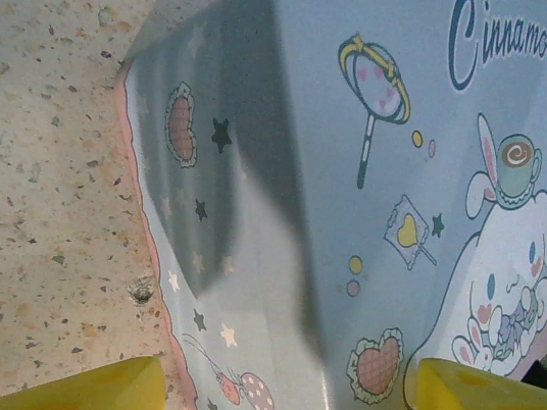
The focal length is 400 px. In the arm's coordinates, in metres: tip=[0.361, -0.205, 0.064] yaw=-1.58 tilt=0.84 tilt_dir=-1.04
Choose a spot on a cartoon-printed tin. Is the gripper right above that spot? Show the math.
Cartoon-printed tin: pixel (363, 193)
Where the gripper would land: (287, 378)
Gap right in the picture: about -0.002 m
Gap up in the picture: about 0.043 m
Picture right, in the arm's axes = (cos(yaw), sin(yaw)) = (cos(-1.58), sin(-1.58)) = (-0.009, -1.000)
Picture up, in the arm's axes = (-sin(yaw), cos(yaw)) = (1.000, -0.009)
Move = gap right * picture right + gap up * picture up = -0.002 * (-0.009, -1.000) + 0.043 * (1.000, -0.009) = (0.043, 0.002) m
Target = tip + move = (0.361, -0.205) + (0.043, 0.002) = (0.404, -0.203) m
Length of the move = sqrt(0.043^2 + 0.002^2) = 0.043 m
Lined up (within 0.02 m)? 0.043 >= 0.02, so no
